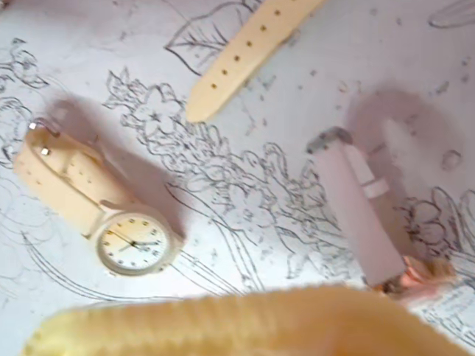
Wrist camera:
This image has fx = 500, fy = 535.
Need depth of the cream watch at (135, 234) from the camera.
I'd estimate 20.1 cm.

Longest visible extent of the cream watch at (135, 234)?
It's about 7.5 cm long.

